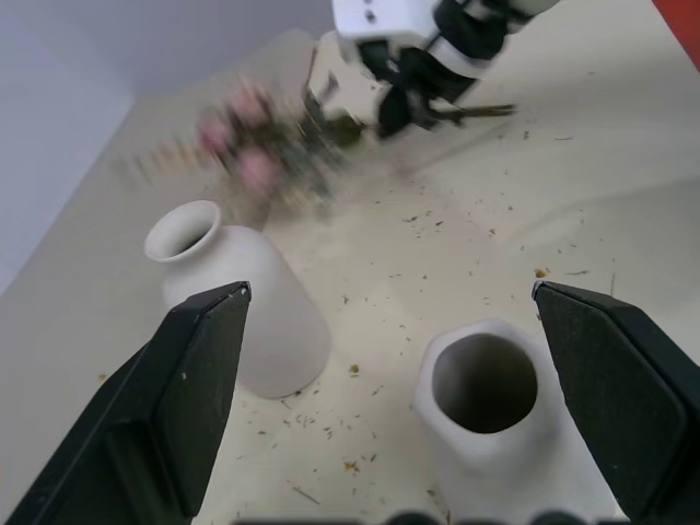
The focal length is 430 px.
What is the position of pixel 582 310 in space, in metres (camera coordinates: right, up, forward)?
(0.046, -0.009, 0.083)

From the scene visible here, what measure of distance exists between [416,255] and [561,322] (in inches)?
10.21

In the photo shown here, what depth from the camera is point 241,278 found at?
0.814 feet

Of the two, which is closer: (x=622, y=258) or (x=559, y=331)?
(x=559, y=331)

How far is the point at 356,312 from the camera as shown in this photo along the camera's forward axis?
0.341 m

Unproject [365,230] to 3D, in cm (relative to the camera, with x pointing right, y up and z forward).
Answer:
(1.6, 3.1, 39.0)

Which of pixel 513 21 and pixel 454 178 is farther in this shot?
pixel 454 178

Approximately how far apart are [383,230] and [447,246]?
2.50 inches

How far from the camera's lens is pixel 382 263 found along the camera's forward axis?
360 mm

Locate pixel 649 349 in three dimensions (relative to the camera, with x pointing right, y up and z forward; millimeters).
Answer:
(47, -13, 67)

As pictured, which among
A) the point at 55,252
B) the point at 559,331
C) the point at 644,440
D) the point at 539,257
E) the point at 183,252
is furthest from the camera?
the point at 55,252

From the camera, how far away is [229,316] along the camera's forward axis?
0.295ft

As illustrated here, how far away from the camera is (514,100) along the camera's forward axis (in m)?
0.412

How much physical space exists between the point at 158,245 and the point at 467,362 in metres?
0.183

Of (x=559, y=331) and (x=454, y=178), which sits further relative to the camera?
(x=454, y=178)

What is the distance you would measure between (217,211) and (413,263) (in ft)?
0.541

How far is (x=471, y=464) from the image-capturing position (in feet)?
0.387

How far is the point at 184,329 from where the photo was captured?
75mm

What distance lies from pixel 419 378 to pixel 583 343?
0.194 ft

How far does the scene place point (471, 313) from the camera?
0.302 meters

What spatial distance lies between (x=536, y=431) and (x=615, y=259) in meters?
0.219

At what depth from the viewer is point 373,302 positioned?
0.340 metres

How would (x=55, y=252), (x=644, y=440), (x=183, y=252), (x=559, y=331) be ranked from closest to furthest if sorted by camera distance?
(x=644, y=440), (x=559, y=331), (x=183, y=252), (x=55, y=252)
